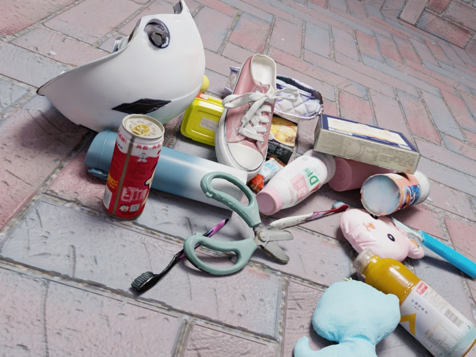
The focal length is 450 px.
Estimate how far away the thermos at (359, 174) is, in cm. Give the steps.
Opposite edges: (333, 158), (395, 172)
Actual span across the line of sight ≈ 12.8 cm
Apparent span = √((395 − 333)² + (172 − 158)²) = 64 px
Distance from the camera = focal length × actual span / apparent span = 450 × 12.8 / 64 = 90.0 cm
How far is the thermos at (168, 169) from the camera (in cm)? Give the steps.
Opposite edges: (88, 149), (242, 195)
Actual span across the line of sight ≈ 23.2 cm
Apparent span = √((242 − 88)² + (195 − 149)²) = 161 px
Distance from the camera = focal length × actual span / apparent span = 450 × 23.2 / 161 = 64.8 cm
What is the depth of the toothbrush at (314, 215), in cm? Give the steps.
Opposite edges: (268, 227), (346, 204)
Actual span across the line of sight ≈ 13.6 cm
Apparent span = √((346 − 268)² + (227 − 204)²) = 81 px
Distance from the camera = focal length × actual span / apparent span = 450 × 13.6 / 81 = 75.6 cm
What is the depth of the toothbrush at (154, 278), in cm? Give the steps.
Opposite edges: (130, 285), (229, 219)
Actual span across the line of sight ≈ 15.3 cm
Apparent span = √((229 − 130)² + (285 − 219)²) = 119 px
Distance from the camera = focal length × actual span / apparent span = 450 × 15.3 / 119 = 57.9 cm
